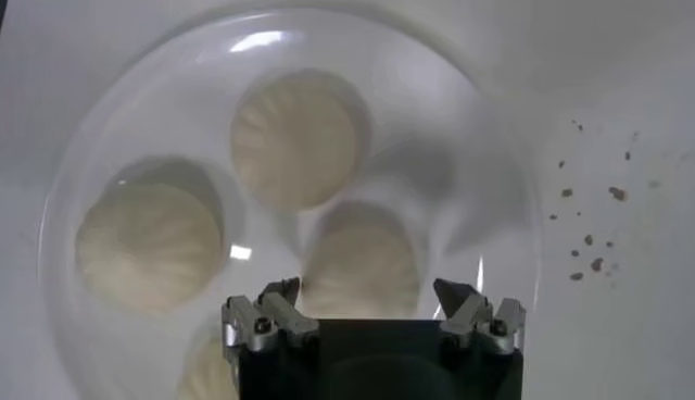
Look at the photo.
Q: How wide is the baozi tops at pixel (297, 139), so I know how far to open the claw, in inches? Number only.
A: 3.3
Q: how far away is the baozi tops at pixel (297, 139) from the camera in this shot
Give it in inches. Number only.
A: 9.3
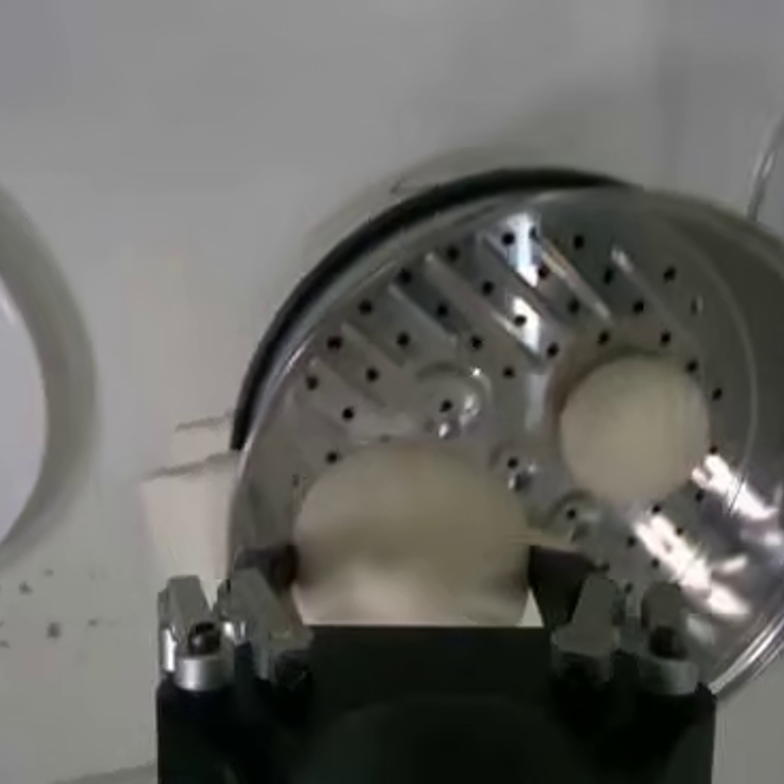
Q: How wide is the pale bun at pixel (633, 420), so I know how far to open the claw, in inches? Number only.
A: 2.8
Q: how far away is the pale bun at pixel (633, 420) from the camera in this shot
Give it in inches. Number only.
A: 13.2
